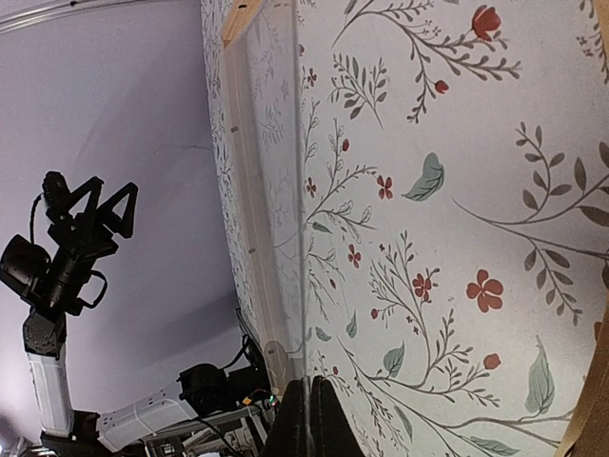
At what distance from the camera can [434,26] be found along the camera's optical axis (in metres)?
0.098

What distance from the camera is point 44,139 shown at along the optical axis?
48.8 cm

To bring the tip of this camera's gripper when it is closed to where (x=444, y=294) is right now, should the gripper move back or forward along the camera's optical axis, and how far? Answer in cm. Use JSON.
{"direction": "forward", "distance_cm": 3.2}

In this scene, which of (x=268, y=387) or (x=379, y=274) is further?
(x=268, y=387)

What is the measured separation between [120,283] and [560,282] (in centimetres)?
71.4

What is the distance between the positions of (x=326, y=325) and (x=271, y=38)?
23.8 centimetres

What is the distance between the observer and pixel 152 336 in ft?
2.133

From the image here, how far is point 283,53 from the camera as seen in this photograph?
0.727ft

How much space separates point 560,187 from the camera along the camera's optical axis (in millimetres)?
72

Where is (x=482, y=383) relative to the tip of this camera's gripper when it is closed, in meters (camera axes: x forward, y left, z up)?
(0.015, -0.071, -0.012)

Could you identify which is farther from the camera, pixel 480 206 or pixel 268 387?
pixel 268 387

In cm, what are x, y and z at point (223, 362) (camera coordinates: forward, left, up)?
(73.4, 20.4, -33.3)

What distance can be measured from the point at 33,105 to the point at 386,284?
72.0cm

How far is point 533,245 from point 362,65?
112 millimetres

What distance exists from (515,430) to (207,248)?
2.149 ft

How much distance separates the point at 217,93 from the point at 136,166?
9.71 inches

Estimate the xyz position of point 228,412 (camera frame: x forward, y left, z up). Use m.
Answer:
(0.491, 0.135, -0.324)

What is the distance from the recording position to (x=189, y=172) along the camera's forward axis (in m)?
0.636

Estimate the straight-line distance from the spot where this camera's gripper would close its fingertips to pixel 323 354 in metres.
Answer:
0.189

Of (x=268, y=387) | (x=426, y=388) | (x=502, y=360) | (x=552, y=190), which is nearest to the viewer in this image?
(x=552, y=190)

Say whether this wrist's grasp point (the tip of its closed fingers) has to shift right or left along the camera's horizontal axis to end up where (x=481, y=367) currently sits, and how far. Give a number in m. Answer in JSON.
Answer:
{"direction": "right", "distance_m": 0.069}

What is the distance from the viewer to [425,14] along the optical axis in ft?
0.326

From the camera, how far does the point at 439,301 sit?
0.425ft

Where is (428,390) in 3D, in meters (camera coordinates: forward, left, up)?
(0.143, -0.062, -0.084)

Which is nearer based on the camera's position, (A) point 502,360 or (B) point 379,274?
(A) point 502,360

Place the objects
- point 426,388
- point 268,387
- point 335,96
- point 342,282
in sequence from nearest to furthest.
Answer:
point 426,388 → point 335,96 → point 342,282 → point 268,387

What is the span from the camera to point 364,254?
18.0cm
